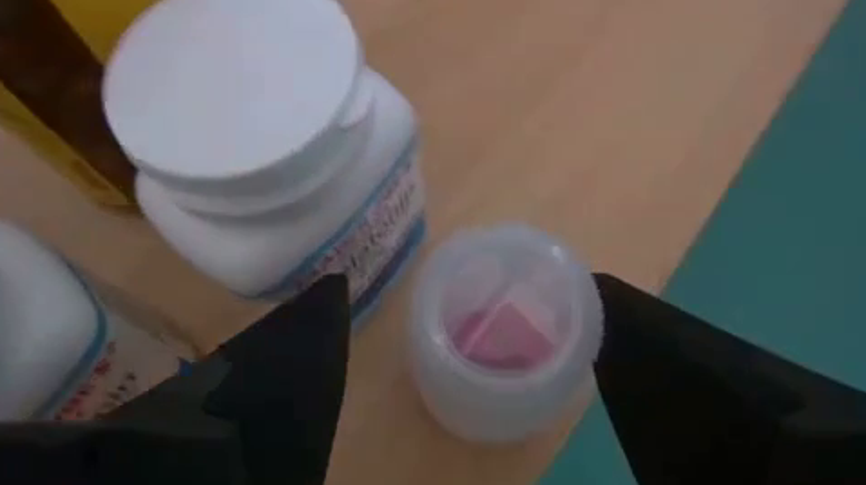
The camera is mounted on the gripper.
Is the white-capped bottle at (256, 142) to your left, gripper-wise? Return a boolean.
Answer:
true
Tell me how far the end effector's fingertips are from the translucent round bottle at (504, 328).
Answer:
12 mm
